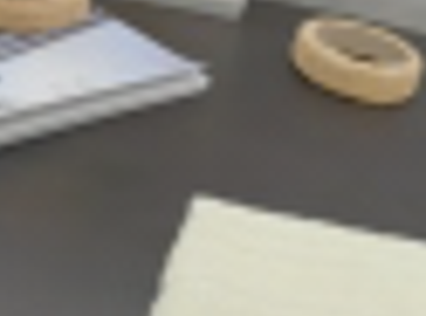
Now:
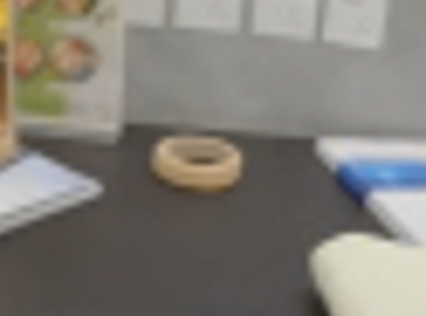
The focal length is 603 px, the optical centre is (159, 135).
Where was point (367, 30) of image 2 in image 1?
out of view
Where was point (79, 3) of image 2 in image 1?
out of view
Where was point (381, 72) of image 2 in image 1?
out of view
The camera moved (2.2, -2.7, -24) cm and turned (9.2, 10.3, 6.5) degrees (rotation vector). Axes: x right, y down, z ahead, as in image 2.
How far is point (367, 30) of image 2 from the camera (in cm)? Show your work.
Same point in image 1: out of view, so can't triangulate
Estimated depth ≈ 80.4 cm
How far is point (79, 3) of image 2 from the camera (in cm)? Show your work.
Same point in image 1: out of view, so can't triangulate
Estimated depth ≈ 74.9 cm
